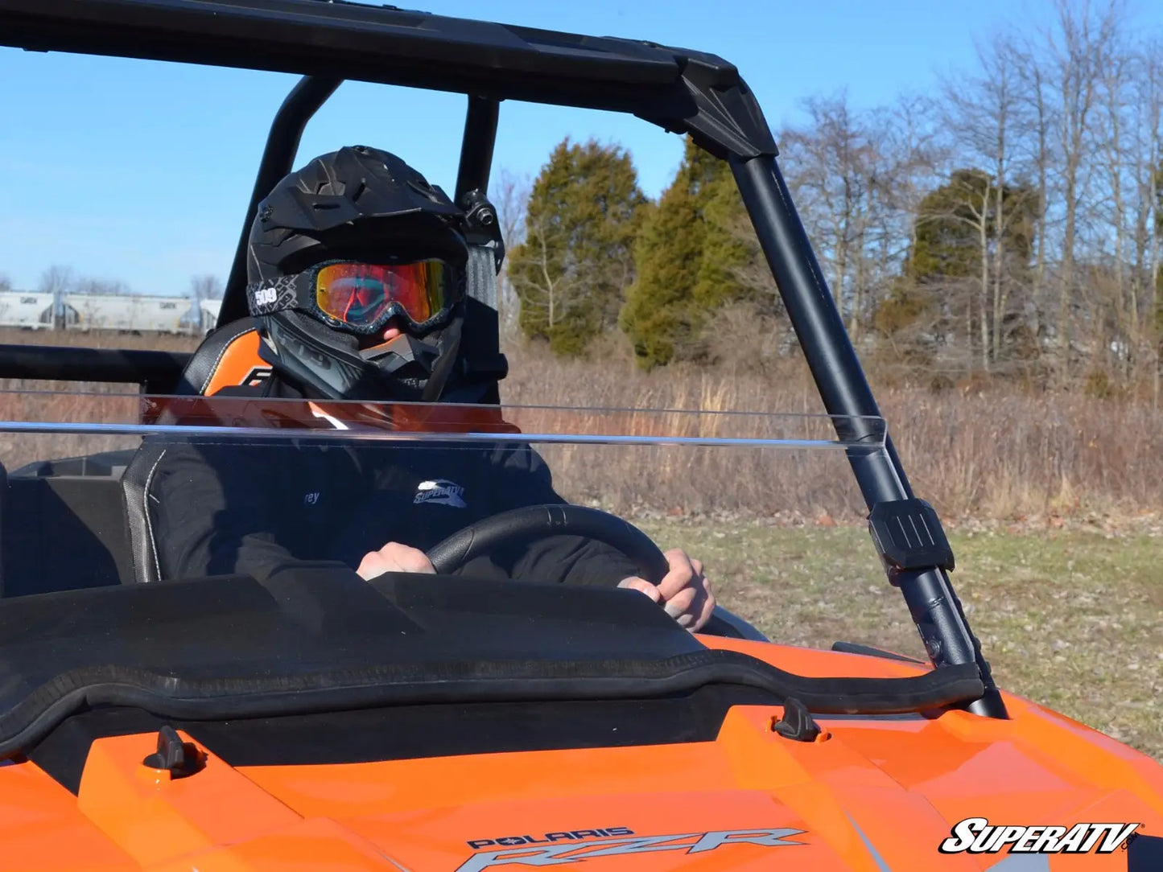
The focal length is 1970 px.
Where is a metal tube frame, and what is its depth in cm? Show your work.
Pixel: (851, 402)
Opposite edges: (749, 161), (982, 714)
Size in the image = √((982 - 749)² + (714 - 161)²) = 600 px
Physical size ≈ 60.6 cm
Distance from the camera = focal length × physical size / size in the image = 1970 × 60.6 / 600 = 199.0 cm
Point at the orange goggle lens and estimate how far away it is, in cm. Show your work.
Pixel: (383, 291)
Opposite edges: (315, 294), (448, 289)
Size in the image = √((448 - 315)² + (294 - 289)²) = 133 px
Physical size ≈ 16.1 cm
Distance from the camera = focal length × physical size / size in the image = 1970 × 16.1 / 133 = 238.5 cm
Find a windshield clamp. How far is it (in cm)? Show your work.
Pixel: (909, 535)
Opposite edges: (872, 508), (953, 566)
Size in the image = √((953 - 872)² + (566 - 508)²) = 100 px
Physical size ≈ 9.5 cm
Distance from the camera = focal length × physical size / size in the image = 1970 × 9.5 / 100 = 187.2 cm
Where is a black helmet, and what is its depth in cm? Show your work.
Pixel: (356, 232)
Opposite edges: (344, 148), (363, 399)
Size in the image = √((363 - 344)² + (399 - 148)²) = 252 px
Physical size ≈ 30.5 cm
Distance from the camera = focal length × physical size / size in the image = 1970 × 30.5 / 252 = 238.4 cm
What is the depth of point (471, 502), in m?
1.877
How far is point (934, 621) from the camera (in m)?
1.857
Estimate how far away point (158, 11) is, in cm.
181.3
